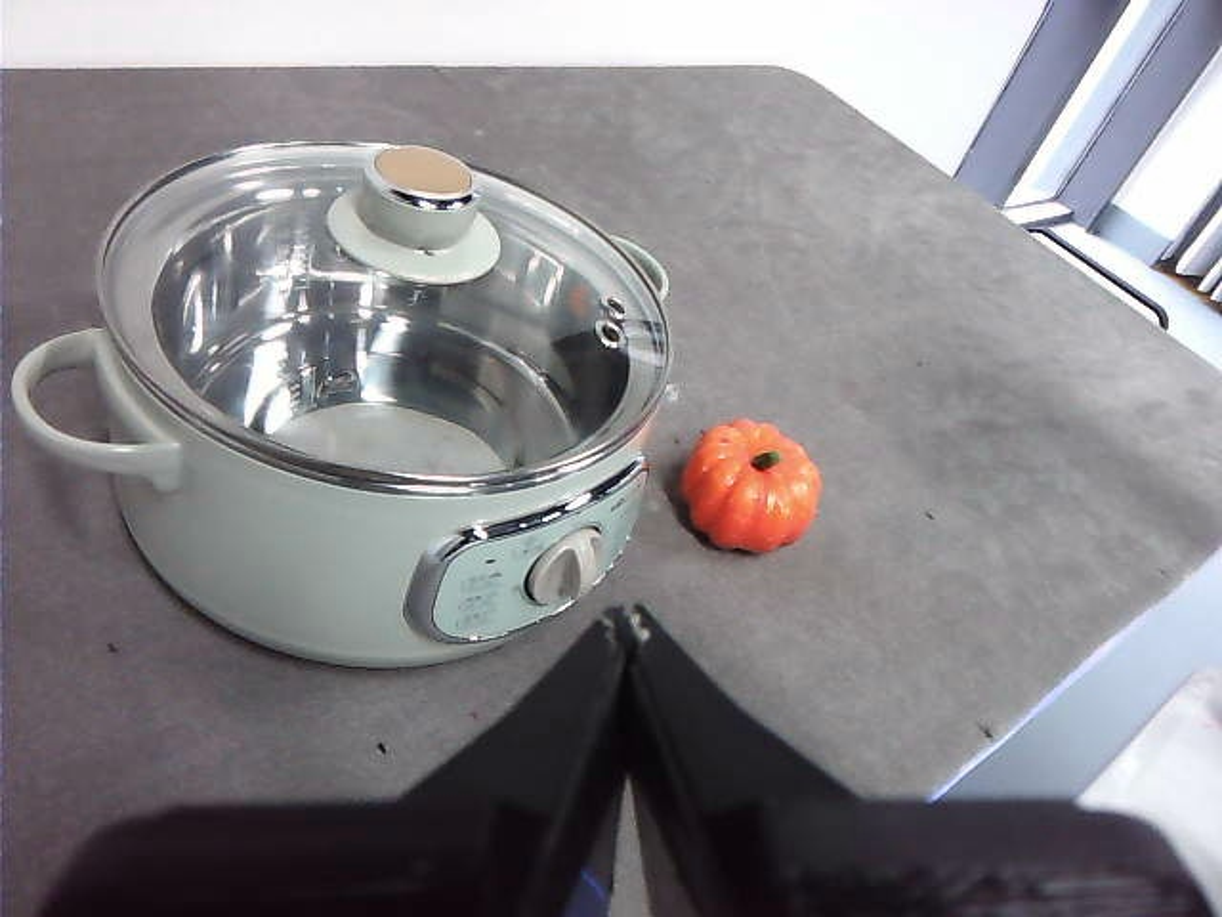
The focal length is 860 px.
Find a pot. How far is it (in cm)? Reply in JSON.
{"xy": [379, 367], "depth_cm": 49.4}
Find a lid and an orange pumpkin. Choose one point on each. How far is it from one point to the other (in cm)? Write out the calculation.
Lid: pixel (447, 348), depth ≈ 48.8 cm
Orange pumpkin: pixel (753, 486), depth ≈ 49.1 cm
Gap in the image plane ≈ 18.9 cm
Depth gap = 49.1 − 48.8 = 0.3 cm
Distance = √(gap in the image plane² + depth gap²) = √(18.9² + 0.3²) = 18.9 cm
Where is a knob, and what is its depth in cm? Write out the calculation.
Location: (566, 572)
Edge pixels: (536, 601), (600, 536)
Span in the image = √((600 − 536)² + (601 − 536)²) = 91 px
True span ≈ 3.8 cm
Depth = focal length × true span / span in the image = 860 × 3.8 / 91 = 35.9 cm
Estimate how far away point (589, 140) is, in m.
0.86
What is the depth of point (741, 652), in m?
0.47
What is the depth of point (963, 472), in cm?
63.6
